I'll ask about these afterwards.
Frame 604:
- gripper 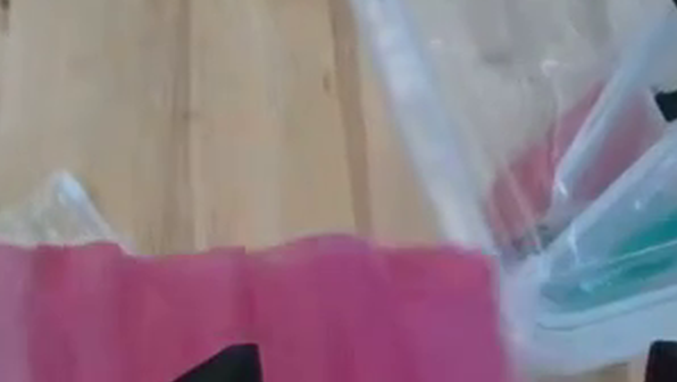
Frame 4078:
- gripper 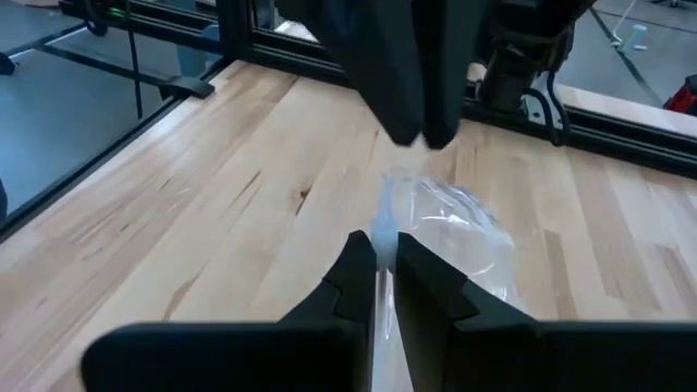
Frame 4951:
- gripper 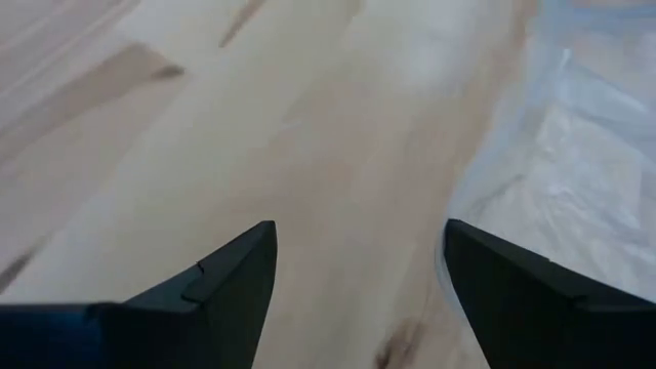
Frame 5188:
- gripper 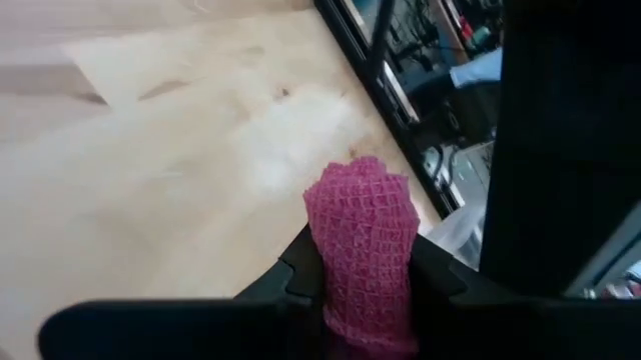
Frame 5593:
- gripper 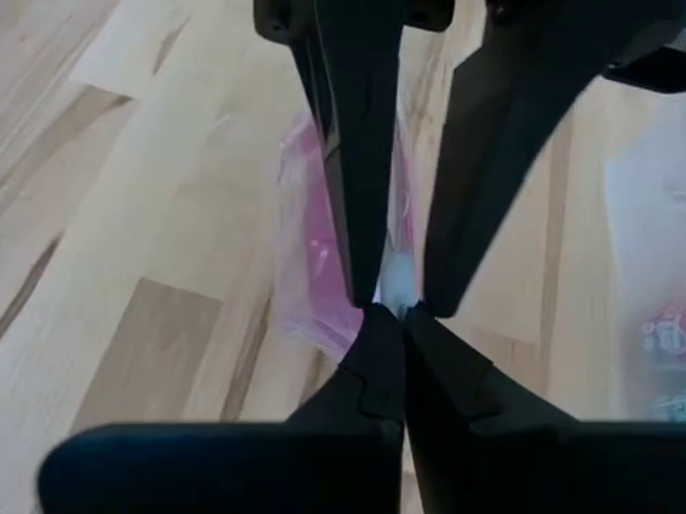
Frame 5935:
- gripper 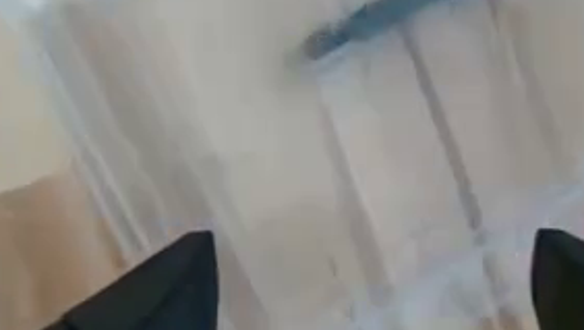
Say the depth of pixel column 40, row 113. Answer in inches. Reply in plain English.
The scene depth at pixel column 40, row 113 is 8.5 inches.
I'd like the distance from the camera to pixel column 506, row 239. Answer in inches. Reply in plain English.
From the viewpoint of this photo, pixel column 506, row 239 is 10.1 inches away.
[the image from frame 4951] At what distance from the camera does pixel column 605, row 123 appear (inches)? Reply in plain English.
The estimated depth of pixel column 605, row 123 from the camera is 9.1 inches.
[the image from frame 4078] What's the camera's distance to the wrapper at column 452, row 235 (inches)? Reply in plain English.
By my estimate, the wrapper at column 452, row 235 is 7.6 inches from the camera.
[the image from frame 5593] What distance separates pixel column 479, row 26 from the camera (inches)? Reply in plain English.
Along the camera's viewing axis, pixel column 479, row 26 is 14.1 inches out.
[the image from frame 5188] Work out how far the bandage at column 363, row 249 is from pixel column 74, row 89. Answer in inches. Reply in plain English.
The vector from the bandage at column 363, row 249 to pixel column 74, row 89 has a length of 7.3 inches.
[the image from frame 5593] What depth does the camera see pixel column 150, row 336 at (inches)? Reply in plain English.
The distance from the camera to pixel column 150, row 336 is 9.0 inches.
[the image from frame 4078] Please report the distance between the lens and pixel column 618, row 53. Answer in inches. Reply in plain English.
Pixel column 618, row 53 has a depth from the camera of 115.4 inches.
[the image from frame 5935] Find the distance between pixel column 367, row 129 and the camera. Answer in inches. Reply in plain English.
In camera coordinates, pixel column 367, row 129 has a depth of 9.6 inches.
